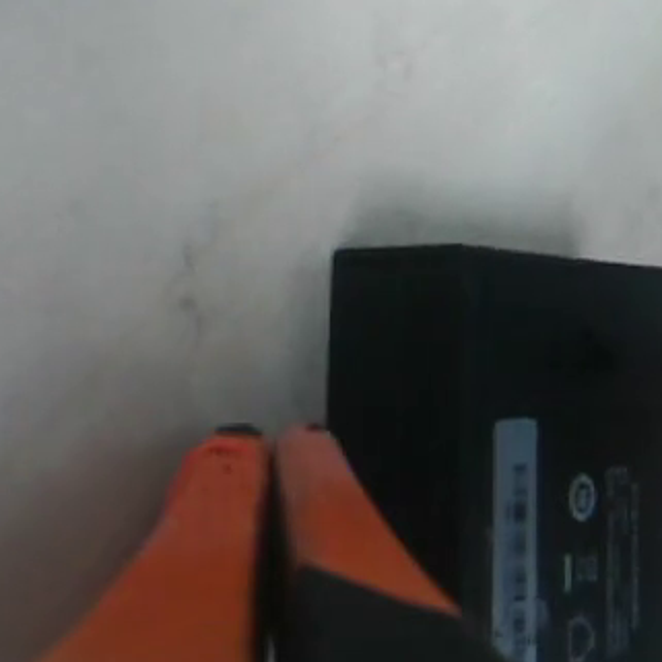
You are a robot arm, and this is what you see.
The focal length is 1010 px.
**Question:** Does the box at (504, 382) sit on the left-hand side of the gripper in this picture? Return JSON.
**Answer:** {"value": false}

